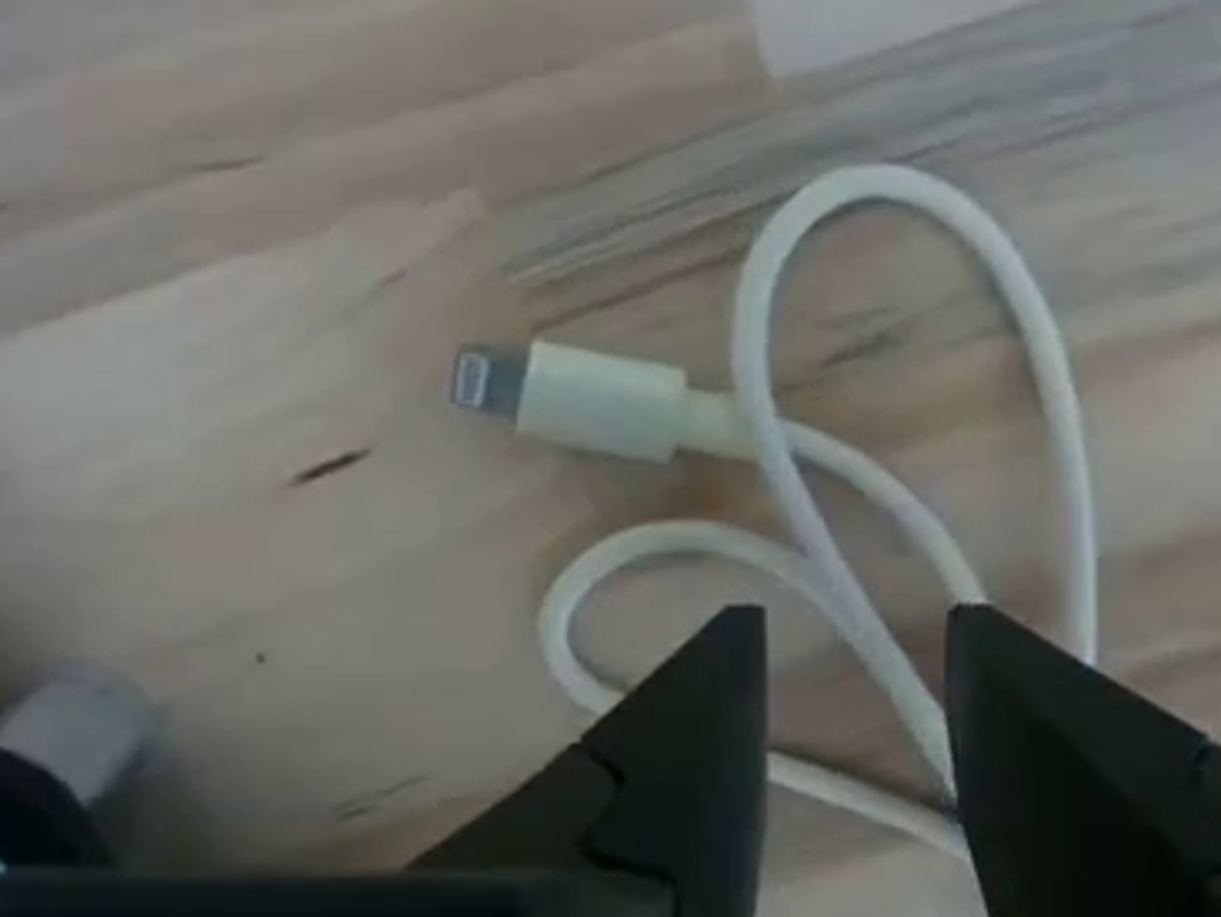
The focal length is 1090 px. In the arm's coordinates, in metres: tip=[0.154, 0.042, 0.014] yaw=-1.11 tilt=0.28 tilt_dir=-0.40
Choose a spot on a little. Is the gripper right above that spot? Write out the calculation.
Little: at (855, 798)
Going straight down, the gripper lands at: (839, 634)
Gap right in the picture ≈ 0.003 m
Gap up in the picture ≈ -0.021 m
Picture right, in the arm's axes = (cos(yaw), sin(yaw)) = (cos(-1.11), sin(-1.11)) = (0.445, -0.896)
Picture up, in the arm's axes = (-sin(yaw), cos(yaw)) = (0.896, 0.445)
Move = gap right × picture right + gap up × picture up = 0.003 × (0.445, -0.896) + (-0.021) × (0.896, 0.445) = (-0.017, -0.012) m
New position = tip + move = (0.154, 0.042) + (-0.017, -0.012) = (0.137, 0.030) m
Length of the move = √((-0.017)² + (-0.012)²) = 0.021 m
Lined up (within 0.02 m)? 0.021 ≥ 0.02, so no
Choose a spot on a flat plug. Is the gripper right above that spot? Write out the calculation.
Flat plug: at (565, 391)
Going straight down, the gripper lands at: (839, 634)
Gap right in the picture ≈ -0.028 m
Gap up in the picture ≈ 0.027 m
Picture right, in the arm's axes = (cos(yaw), sin(yaw)) = (cos(-1.11), sin(-1.11)) = (0.445, -0.896)
Picture up, in the arm's axes = (-sin(yaw), cos(yaw)) = (0.896, 0.445)
Move = gap right × picture right + gap up × picture up = -0.028 × (0.445, -0.896) + 0.027 × (0.896, 0.445) = (0.012, 0.037) m
New position = tip + move = (0.154, 0.042) + (0.012, 0.037) = (0.166, 0.079) m
Length of the move = √(0.012² + 0.037²) = 0.039 m
Lined up (within 0.02 m)? 0.039 ≥ 0.02, so no
